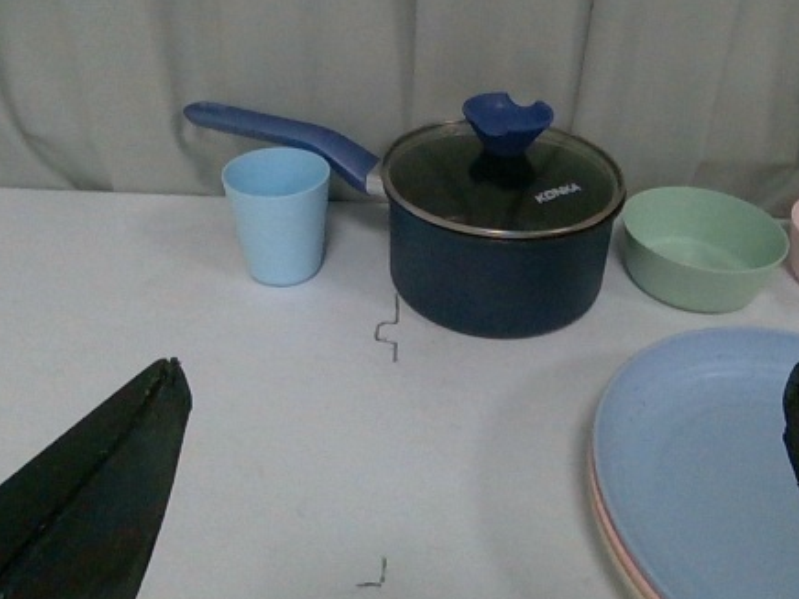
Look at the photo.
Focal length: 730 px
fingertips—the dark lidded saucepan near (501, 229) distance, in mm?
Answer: approx. 354 mm
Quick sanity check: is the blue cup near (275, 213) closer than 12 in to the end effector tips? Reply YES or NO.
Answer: NO
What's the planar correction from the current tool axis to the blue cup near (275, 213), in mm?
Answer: left by 97 mm, down by 182 mm
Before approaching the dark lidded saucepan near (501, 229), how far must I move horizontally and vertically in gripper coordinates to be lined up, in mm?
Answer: right by 51 mm, down by 166 mm
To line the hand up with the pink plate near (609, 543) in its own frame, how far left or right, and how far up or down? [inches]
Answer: right by 3.5 in, down by 9.5 in
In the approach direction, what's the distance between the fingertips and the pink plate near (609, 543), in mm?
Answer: approx. 144 mm
